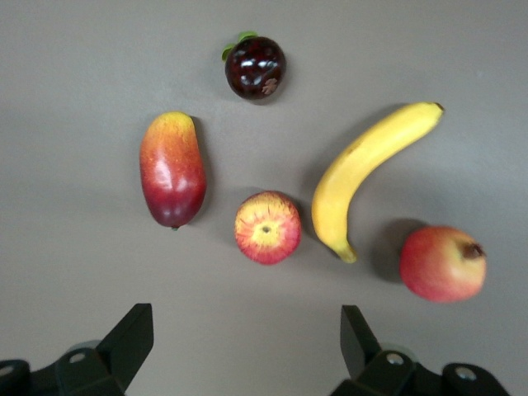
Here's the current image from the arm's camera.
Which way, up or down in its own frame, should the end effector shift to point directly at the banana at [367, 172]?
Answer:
Up
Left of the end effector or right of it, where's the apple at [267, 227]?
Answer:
Right
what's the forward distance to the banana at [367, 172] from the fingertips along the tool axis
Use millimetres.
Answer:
169 mm
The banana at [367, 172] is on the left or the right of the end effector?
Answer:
Right
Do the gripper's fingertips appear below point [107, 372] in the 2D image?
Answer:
No
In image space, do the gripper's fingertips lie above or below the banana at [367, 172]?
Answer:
Below
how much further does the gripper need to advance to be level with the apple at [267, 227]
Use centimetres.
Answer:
15.2 cm
